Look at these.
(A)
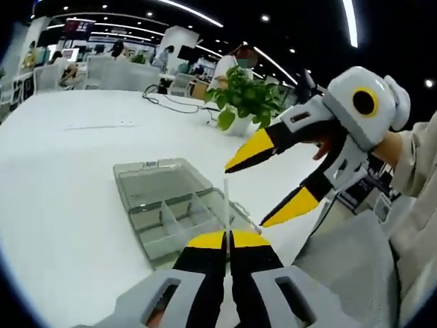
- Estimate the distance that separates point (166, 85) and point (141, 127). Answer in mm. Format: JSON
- {"result_mm": 2780}
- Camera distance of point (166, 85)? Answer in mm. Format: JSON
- {"result_mm": 2734}
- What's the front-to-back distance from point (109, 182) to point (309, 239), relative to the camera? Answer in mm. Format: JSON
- {"result_mm": 45}
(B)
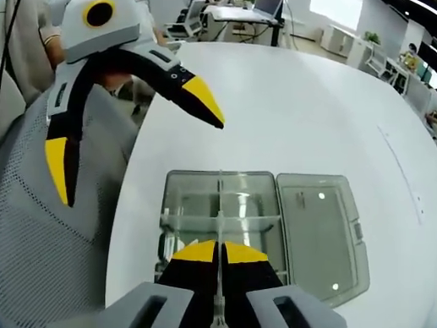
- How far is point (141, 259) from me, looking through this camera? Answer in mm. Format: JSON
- {"result_mm": 172}
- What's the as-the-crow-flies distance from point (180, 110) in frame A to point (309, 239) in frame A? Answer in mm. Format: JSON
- {"result_mm": 793}
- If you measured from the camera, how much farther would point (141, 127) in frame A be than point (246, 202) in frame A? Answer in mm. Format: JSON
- {"result_mm": 139}
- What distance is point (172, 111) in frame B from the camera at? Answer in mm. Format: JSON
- {"result_mm": 321}
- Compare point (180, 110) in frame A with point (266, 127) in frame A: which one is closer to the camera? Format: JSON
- {"result": "point (266, 127) in frame A"}
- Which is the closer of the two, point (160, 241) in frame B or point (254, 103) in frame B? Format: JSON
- {"result": "point (160, 241) in frame B"}
